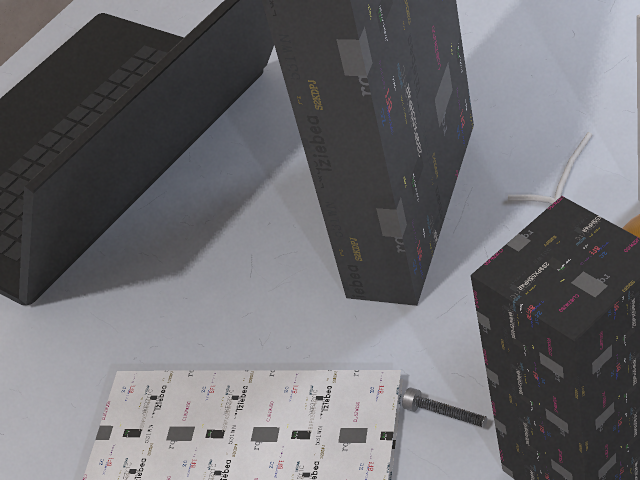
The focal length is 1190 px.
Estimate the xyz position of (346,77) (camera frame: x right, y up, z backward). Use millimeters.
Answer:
(16, 98, -717)

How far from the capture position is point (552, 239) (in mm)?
627

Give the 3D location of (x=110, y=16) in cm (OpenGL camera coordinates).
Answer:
(-21.0, 22.4, -118.7)

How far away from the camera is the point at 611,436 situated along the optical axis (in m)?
0.667

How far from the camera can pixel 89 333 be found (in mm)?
913

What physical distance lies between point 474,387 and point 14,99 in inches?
21.91

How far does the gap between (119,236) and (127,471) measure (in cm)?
24.2

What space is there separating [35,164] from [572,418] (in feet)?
1.930

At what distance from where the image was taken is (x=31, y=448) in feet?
2.779

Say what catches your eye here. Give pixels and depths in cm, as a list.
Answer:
- laptop (117, 136): 84.0 cm

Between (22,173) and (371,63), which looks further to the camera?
(22,173)

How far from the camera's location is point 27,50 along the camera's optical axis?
1197 millimetres

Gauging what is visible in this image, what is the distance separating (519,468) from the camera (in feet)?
2.407

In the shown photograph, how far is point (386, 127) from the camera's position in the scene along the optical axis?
2.485 ft

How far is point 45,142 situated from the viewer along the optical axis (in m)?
1.066

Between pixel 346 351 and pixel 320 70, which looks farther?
pixel 346 351

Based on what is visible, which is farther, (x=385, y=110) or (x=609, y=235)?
(x=385, y=110)

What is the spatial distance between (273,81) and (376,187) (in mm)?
328
